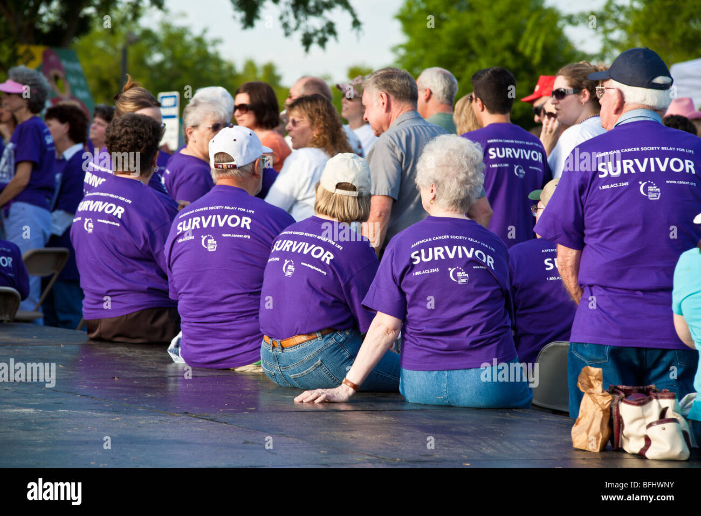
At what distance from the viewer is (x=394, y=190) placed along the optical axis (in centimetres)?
639

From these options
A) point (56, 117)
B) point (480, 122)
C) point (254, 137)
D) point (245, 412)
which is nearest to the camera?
point (245, 412)

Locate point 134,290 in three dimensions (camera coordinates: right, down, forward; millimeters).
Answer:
(-1661, 251, 7102)

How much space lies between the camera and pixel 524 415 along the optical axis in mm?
4723

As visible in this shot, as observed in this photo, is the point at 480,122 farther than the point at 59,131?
No

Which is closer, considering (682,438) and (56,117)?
(682,438)

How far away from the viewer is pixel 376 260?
5262 mm

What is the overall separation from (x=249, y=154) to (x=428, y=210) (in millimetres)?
1611

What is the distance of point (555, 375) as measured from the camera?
504cm

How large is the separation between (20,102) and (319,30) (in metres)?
11.4

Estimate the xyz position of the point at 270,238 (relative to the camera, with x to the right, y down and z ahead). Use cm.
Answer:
(-51, -12, 598)

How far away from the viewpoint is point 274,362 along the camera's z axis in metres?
5.39

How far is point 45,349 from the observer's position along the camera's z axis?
6891 millimetres

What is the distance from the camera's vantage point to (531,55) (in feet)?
167

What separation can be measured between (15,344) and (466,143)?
4.08 meters

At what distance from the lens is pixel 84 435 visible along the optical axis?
156 inches

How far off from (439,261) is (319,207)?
2.98ft

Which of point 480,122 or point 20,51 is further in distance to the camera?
point 20,51

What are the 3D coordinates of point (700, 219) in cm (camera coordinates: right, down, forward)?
(147, -16, 388)

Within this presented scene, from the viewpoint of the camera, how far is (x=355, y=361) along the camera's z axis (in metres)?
4.77

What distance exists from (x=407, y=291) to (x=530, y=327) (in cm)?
111

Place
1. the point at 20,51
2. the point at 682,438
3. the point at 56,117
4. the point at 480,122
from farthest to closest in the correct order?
the point at 20,51 > the point at 56,117 > the point at 480,122 > the point at 682,438

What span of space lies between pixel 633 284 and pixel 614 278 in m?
0.09
